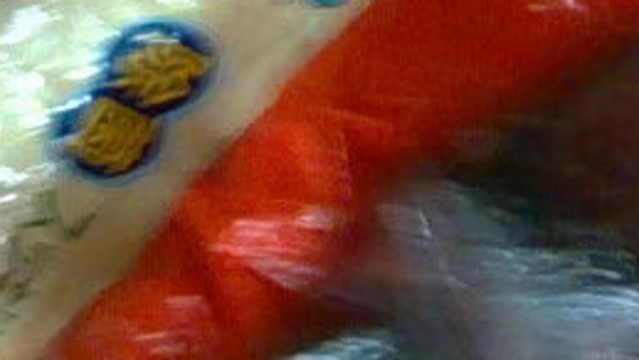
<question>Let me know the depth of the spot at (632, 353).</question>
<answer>8.7 cm</answer>
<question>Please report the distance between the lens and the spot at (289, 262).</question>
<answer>8.3 cm</answer>
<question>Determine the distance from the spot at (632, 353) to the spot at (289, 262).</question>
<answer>3.9 cm</answer>
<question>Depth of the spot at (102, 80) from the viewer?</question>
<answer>7.5 cm</answer>
